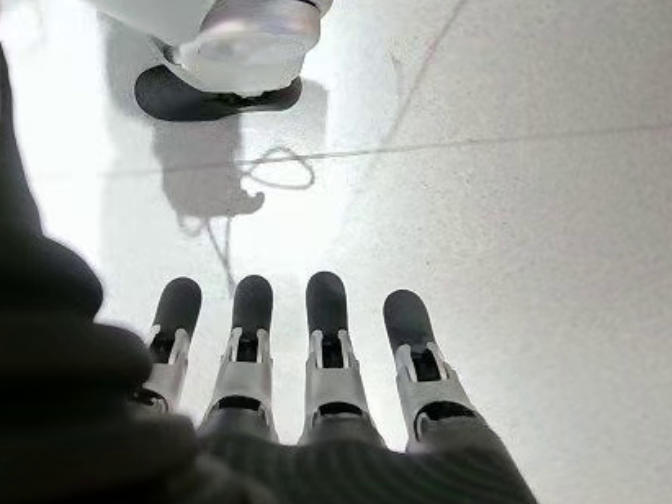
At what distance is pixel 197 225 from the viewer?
0.521 m

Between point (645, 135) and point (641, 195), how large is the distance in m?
0.069

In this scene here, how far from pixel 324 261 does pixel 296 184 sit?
9.2cm

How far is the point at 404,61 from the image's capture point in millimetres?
543

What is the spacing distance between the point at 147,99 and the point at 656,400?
67.2 cm

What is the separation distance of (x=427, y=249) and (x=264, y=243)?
18.5 cm

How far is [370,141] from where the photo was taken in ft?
1.793

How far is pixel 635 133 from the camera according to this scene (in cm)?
60.3

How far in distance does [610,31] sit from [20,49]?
0.649 m

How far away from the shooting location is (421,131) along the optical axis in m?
0.556

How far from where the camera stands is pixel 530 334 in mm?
604

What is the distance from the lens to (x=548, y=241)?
59.7 centimetres

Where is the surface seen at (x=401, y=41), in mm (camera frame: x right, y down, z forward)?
(71, -232, 540)

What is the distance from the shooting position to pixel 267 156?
527mm

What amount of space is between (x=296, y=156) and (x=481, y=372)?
0.325 meters

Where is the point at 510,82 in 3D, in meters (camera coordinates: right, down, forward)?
(0.193, -0.191, 0.568)

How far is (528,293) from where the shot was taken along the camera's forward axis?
599mm

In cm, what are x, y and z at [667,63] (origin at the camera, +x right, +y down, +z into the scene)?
(37.4, -21.7, 60.2)
